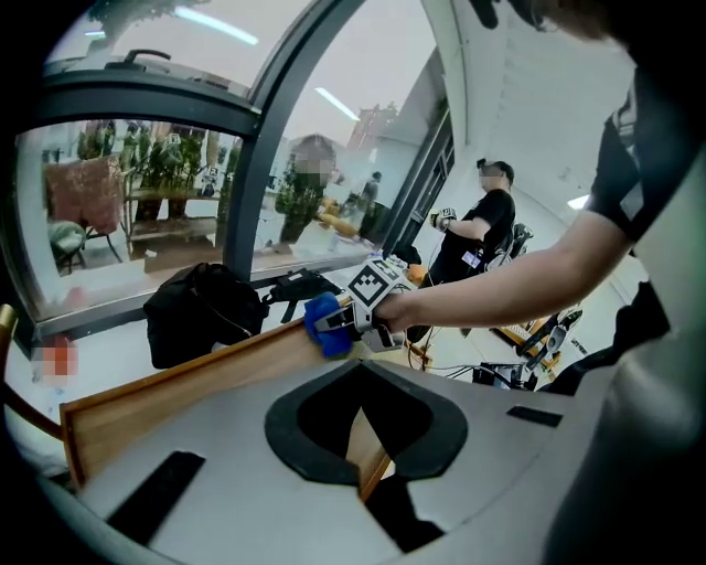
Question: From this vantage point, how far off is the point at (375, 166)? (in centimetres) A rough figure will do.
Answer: 109

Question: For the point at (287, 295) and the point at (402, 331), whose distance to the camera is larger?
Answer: point at (287, 295)

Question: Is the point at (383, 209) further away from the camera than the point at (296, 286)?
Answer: Yes

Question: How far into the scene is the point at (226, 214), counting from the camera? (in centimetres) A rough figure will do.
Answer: 49

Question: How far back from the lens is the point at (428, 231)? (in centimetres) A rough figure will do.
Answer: 235

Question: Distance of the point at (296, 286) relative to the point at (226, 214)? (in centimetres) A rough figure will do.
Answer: 44

